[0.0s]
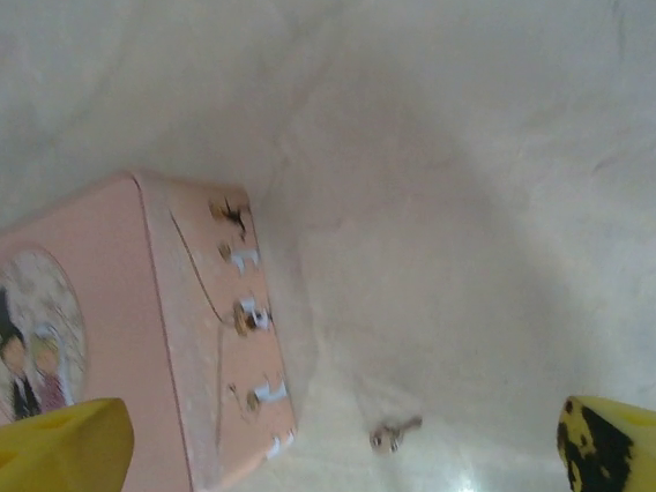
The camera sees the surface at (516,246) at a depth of 22.1 centimeters.
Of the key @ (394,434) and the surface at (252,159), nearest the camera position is the key @ (394,434).
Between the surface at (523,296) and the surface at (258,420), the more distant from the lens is the surface at (258,420).
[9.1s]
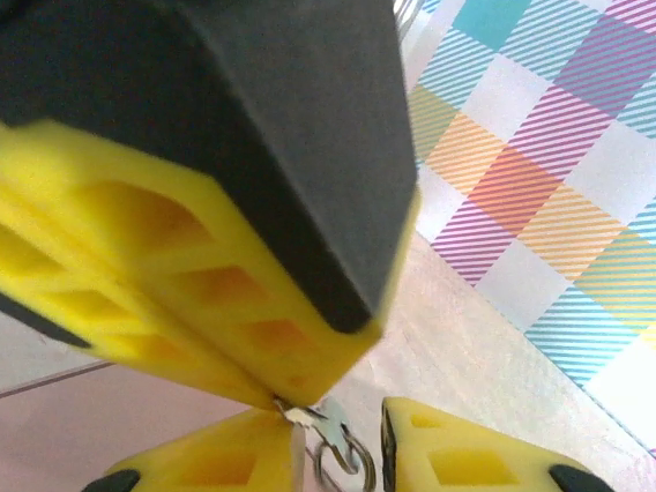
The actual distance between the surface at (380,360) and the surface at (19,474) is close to 24.4 centimeters.
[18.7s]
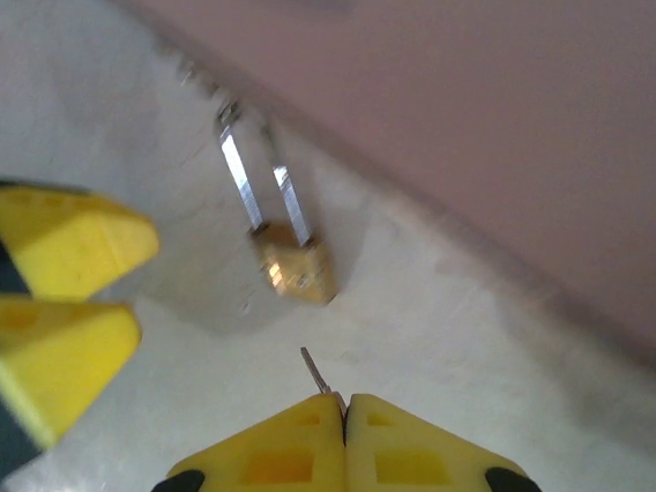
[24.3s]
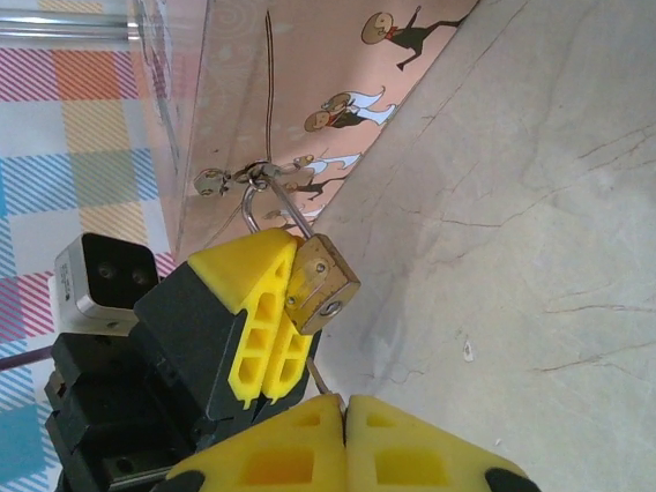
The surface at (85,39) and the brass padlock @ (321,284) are 75.9 centimeters apart.
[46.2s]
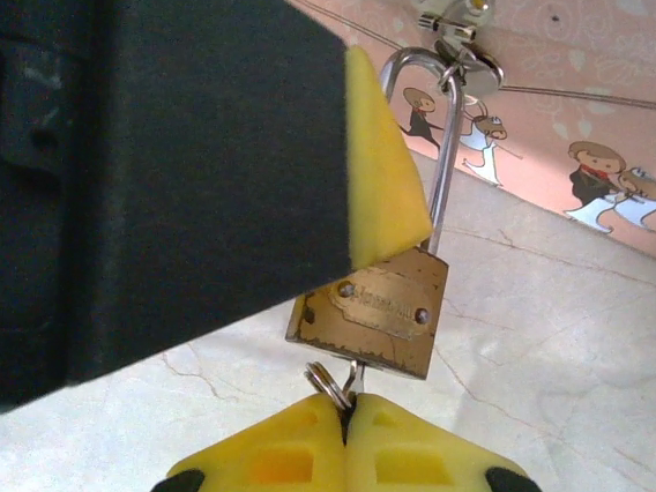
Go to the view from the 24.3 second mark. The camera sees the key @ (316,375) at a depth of 19.8 centimeters.
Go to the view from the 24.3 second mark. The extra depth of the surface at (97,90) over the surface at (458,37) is 57.1 centimeters.
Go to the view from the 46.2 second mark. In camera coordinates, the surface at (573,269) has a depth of 13.8 centimeters.
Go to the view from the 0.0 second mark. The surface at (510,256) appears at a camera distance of 22.3 centimeters.
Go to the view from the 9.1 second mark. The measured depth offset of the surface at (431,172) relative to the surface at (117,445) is 44.8 centimeters.
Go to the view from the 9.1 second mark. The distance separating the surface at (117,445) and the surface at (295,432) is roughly 16.9 centimeters.
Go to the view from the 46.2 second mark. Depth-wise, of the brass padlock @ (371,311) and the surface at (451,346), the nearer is the brass padlock @ (371,311).
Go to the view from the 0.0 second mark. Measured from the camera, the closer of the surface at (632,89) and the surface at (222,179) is the surface at (632,89).
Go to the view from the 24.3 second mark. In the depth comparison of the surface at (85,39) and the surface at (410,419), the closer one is the surface at (410,419).
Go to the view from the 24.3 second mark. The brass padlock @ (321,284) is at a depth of 16.2 centimeters.
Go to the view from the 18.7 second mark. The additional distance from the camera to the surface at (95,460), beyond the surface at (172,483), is 17.2 centimeters.
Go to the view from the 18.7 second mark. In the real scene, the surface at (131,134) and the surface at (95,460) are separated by 17.3 centimeters, point to point.
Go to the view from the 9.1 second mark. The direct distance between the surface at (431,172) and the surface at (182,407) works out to 51.3 centimeters.
